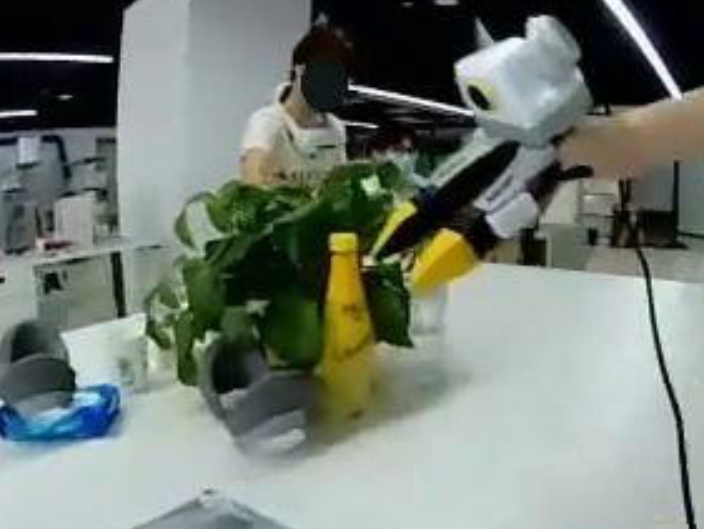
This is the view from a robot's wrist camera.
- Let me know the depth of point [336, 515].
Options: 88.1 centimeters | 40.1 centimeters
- 40.1 centimeters
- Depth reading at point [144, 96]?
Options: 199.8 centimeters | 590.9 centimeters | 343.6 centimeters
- 343.6 centimeters
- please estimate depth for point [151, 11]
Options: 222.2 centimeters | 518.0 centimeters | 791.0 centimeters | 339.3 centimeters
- 339.3 centimeters
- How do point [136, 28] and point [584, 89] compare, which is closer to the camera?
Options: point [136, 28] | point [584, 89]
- point [584, 89]
